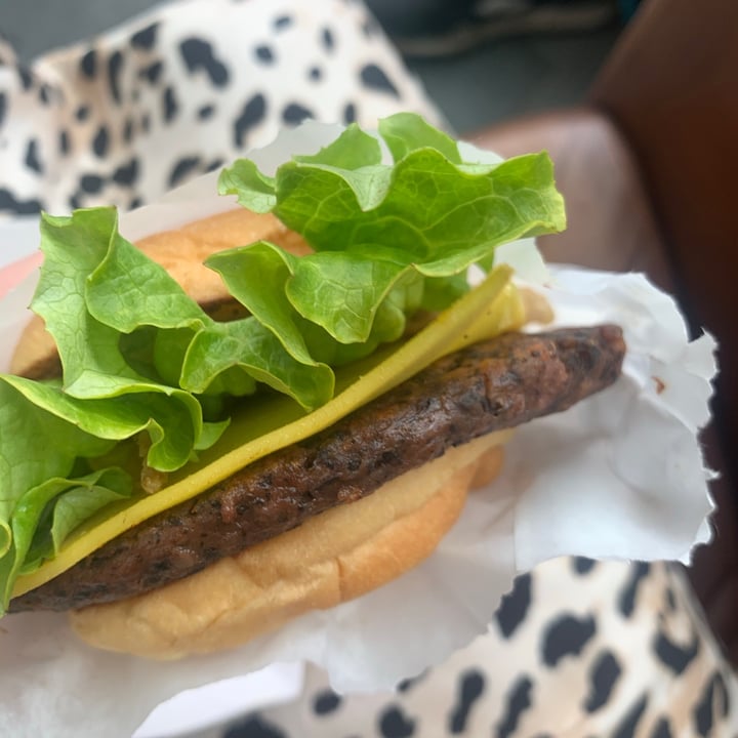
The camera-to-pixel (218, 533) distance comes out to 19 centimeters.
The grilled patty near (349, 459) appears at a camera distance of 19 centimeters.
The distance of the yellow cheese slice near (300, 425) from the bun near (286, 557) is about 3 centimeters.
